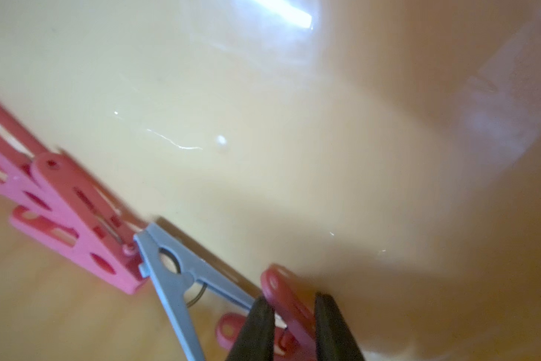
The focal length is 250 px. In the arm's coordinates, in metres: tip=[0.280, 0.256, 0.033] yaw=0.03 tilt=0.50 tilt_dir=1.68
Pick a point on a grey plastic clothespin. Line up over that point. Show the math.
Grey plastic clothespin: at (171, 277)
Going straight down, the gripper lands at: (295, 311)
Gap right in the image ≈ -0.049 m
Gap up in the image ≈ 0.010 m
Image right, in the arm's axes = (cos(yaw), sin(yaw)) = (cos(0.03), sin(0.03)) = (1.000, 0.030)
Image up, in the arm's axes = (-sin(yaw), cos(yaw)) = (-0.030, 1.000)
Move = gap right × image right + gap up × image up = -0.049 × (1.000, 0.030) + 0.010 × (-0.030, 1.000) = (-0.049, 0.009) m
Goal = tip + move = (0.280, 0.256) + (-0.049, 0.009) = (0.231, 0.265) m
Distance to move = √((-0.049)² + 0.009²) = 0.050 m
Lined up before moving (within 0.02 m)? 0.050 ≥ 0.02, so no
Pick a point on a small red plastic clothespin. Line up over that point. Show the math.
Small red plastic clothespin: at (280, 277)
Going straight down, the gripper lands at: (295, 311)
Gap right in the image ≈ -0.006 m
Gap up in the image ≈ 0.011 m
Image right, in the arm's axes = (cos(yaw), sin(yaw)) = (cos(0.03), sin(0.03)) = (1.000, 0.030)
Image up, in the arm's axes = (-sin(yaw), cos(yaw)) = (-0.030, 1.000)
Move = gap right × image right + gap up × image up = -0.006 × (1.000, 0.030) + 0.011 × (-0.030, 1.000) = (-0.006, 0.011) m
Goal = tip + move = (0.280, 0.256) + (-0.006, 0.011) = (0.274, 0.267) m
Distance to move = √((-0.006)² + 0.011²) = 0.013 m
Lined up before moving (within 0.02 m)? 0.013 < 0.02, so yes
